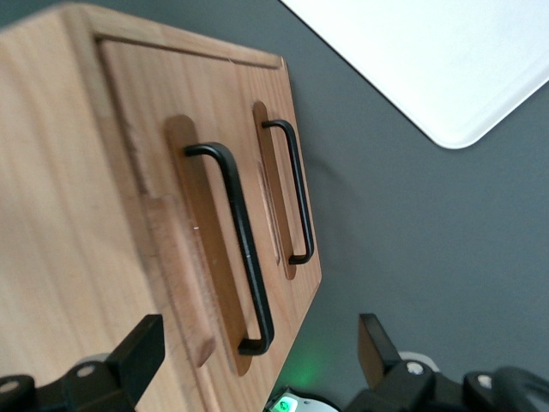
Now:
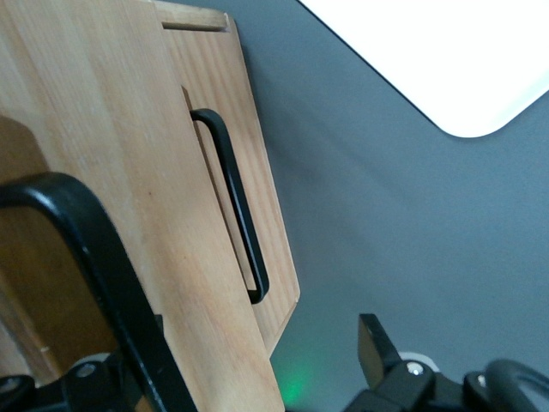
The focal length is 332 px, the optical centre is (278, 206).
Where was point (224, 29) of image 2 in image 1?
[281, 68]
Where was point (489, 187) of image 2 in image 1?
[469, 187]
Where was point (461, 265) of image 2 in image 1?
[450, 248]
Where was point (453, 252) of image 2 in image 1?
[444, 238]
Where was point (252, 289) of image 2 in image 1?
[300, 254]
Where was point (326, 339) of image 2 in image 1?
[341, 318]
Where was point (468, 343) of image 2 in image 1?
[457, 314]
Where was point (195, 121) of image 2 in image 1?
[269, 128]
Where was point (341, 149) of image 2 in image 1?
[361, 158]
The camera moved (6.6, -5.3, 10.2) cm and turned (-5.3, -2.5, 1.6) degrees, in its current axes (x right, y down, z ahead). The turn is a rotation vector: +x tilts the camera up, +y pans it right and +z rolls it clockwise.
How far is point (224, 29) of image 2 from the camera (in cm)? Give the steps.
Same point in image 1: (281, 68)
Lens distortion: small
With the camera's turn undone = (281, 68) rotated by (5.3, 2.5, -1.6) degrees = (291, 30)
Parallax in x = 291 - 224 = 67 px
Pixels from centre = 291 - 278 = 13 px
Depth = (focal length × move right - pixels from centre × move ahead) / parallax = (332 × 6.6 - 13 × 10.2) / 67 = (2191.2 - 132.6) / 67 = 2058.6 / 67 = 30.7 cm
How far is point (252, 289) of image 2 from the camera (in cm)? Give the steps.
Same point in image 1: (300, 254)
Lens distortion: small
With the camera's turn undone = (300, 254) rotated by (5.3, 2.5, -1.6) degrees = (315, 222)
Parallax in y = 222 - 289 = -67 px
Pixels from centre = 222 - 206 = 16 px
Depth = (focal length × move down - pixels from centre × move ahead) / parallax = (332 × (-5.3) - 16 × 10.2) / (-67) = (-1759.6 - 163.2) / (-67) = -1922.8 / (-67) = 28.7 cm
